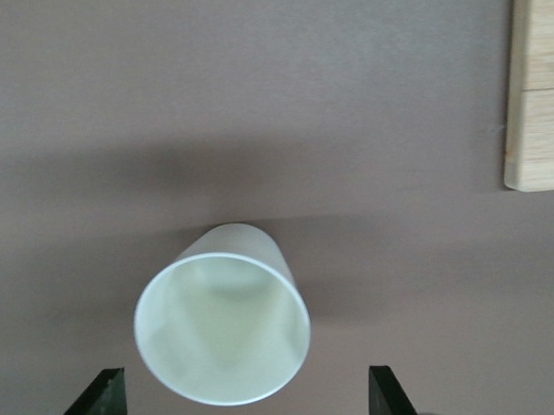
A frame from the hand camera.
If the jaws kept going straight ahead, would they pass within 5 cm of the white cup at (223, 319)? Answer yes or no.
yes
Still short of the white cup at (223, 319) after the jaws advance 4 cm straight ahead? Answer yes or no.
yes
